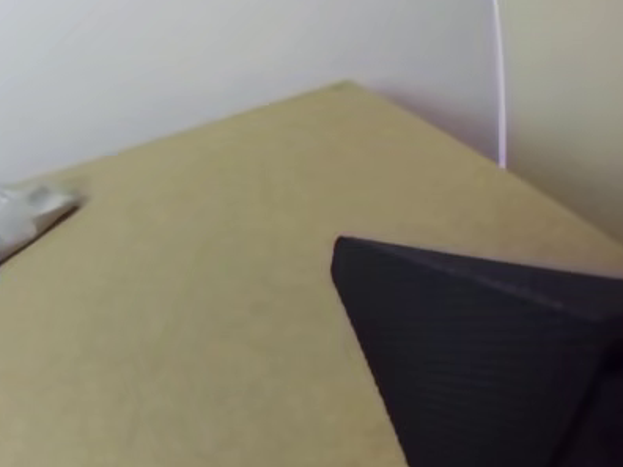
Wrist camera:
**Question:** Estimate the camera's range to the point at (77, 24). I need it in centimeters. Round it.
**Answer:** 48 cm

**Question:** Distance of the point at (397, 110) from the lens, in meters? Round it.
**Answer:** 0.49 m

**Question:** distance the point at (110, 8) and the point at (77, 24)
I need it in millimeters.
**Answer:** 38 mm

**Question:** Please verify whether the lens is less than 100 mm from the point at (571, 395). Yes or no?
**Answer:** yes

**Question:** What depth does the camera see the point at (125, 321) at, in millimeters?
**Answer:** 307 mm

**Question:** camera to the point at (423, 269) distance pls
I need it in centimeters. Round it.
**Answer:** 8 cm

